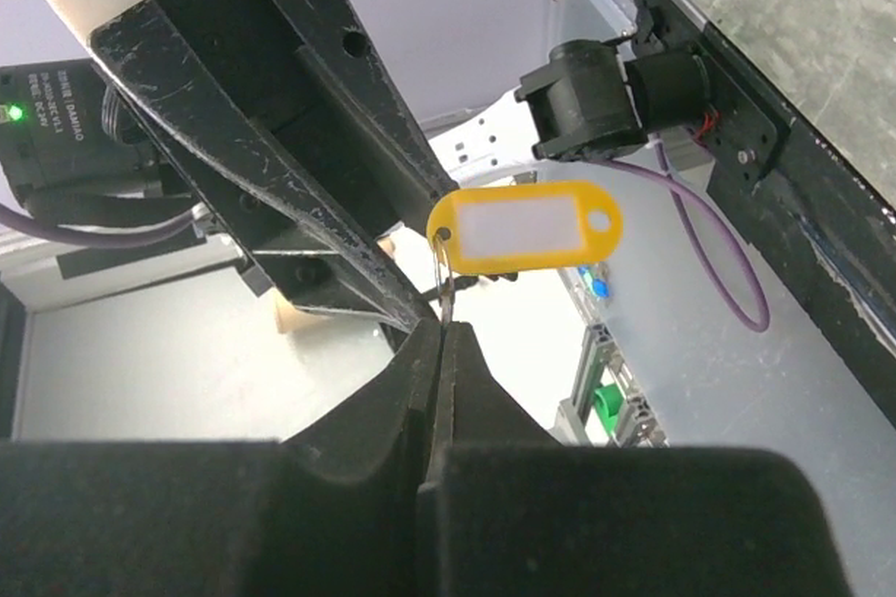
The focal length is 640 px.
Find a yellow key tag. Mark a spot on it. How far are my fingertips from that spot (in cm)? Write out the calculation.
Where the fingertips would meet: pixel (446, 326), depth ≈ 14.9 cm
Yellow key tag: pixel (524, 225), depth ≈ 15.4 cm
Forward = object depth − fingertip depth = 15.4 − 14.9 = 0.5 cm
Right of the fingertips ≈ 1.9 cm
Down from the fingertips ≈ -2.4 cm
Straight-line distance = √(forward² + right² + down²) = √(0.5² + 1.9² + (-2.4)²) = 3.1 cm
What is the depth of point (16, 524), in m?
0.031
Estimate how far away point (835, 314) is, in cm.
44.7
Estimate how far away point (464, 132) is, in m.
0.506
